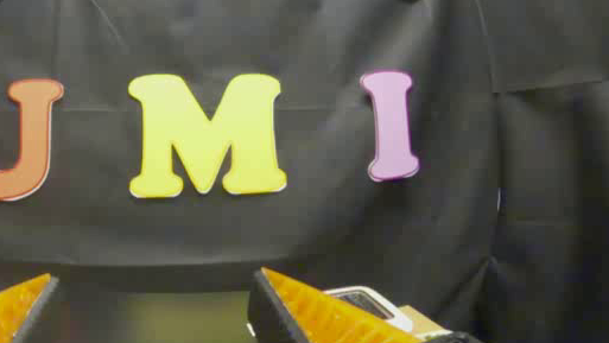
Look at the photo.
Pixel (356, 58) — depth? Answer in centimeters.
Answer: about 97.4 cm
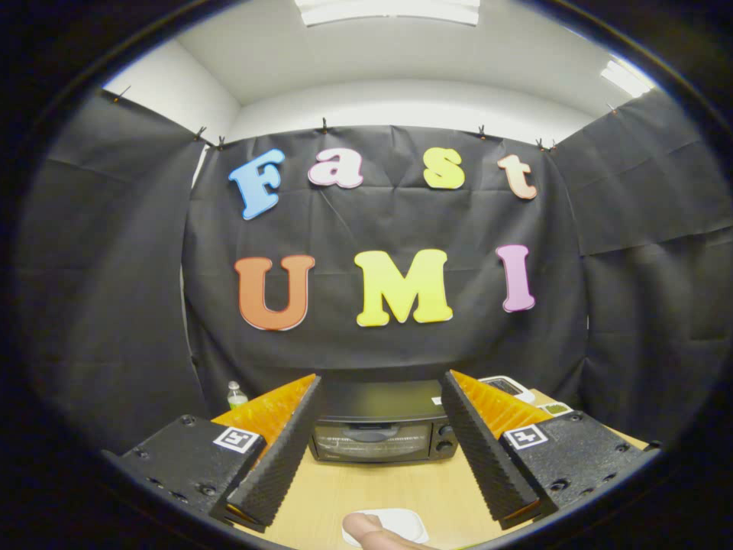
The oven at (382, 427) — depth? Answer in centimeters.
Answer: about 40.7 cm
